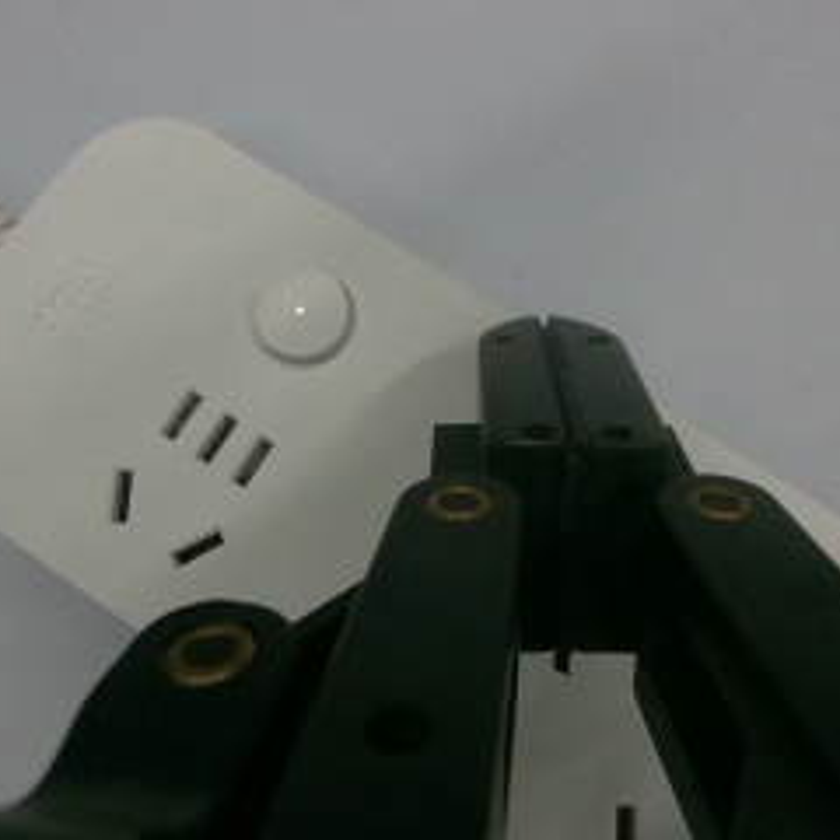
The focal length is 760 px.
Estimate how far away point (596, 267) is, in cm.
14.8
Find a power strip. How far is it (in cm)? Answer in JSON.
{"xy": [96, 404], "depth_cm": 11.2}
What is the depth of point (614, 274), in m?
0.148
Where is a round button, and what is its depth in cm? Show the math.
Position in the image: (299, 316)
Edges: (253, 315), (351, 315)
Size in the image = 351 - 253 = 98 px
Physical size: about 1.5 cm
Depth = focal length * physical size / size in the image = 760 * 1.5 / 98 = 11.6 cm
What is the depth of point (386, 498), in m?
0.111
